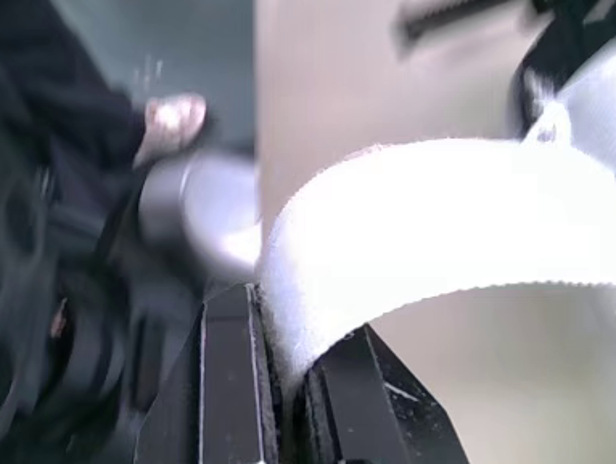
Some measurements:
Seen from the camera, point (272, 300) lies at a depth of 79 millimetres.
Seen from the camera, point (452, 16) lies at a depth of 235 millimetres.
Seen from the camera, point (357, 195) lies at a depth of 80 millimetres.
Seen from the camera, point (264, 65) lies at a depth of 315 millimetres.
Seen from the camera, point (537, 5) lies at a depth of 212 millimetres.
